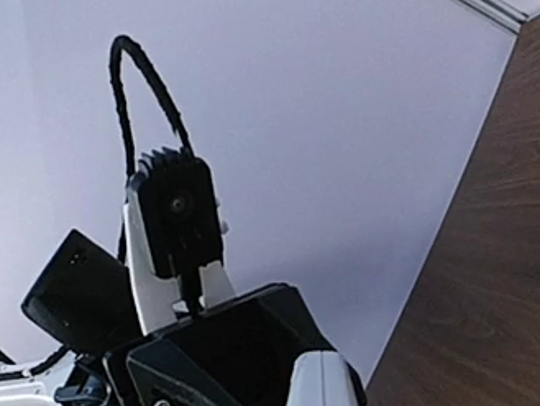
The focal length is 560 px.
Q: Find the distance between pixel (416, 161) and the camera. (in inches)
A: 30.9 inches
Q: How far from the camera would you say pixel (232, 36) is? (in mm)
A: 776 millimetres
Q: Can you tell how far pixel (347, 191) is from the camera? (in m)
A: 0.777 metres
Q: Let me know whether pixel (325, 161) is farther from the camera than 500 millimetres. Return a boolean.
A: True
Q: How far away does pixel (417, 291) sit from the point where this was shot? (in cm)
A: 70.8 centimetres
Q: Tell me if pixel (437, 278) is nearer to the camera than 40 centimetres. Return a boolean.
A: False
